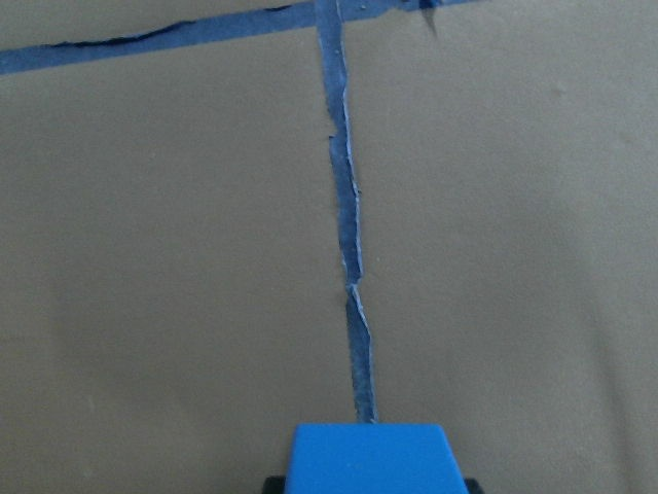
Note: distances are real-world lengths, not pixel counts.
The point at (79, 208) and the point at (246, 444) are 11.5cm apart.
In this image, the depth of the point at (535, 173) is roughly 17.3cm.
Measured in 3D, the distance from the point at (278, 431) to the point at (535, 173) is 13.6cm.
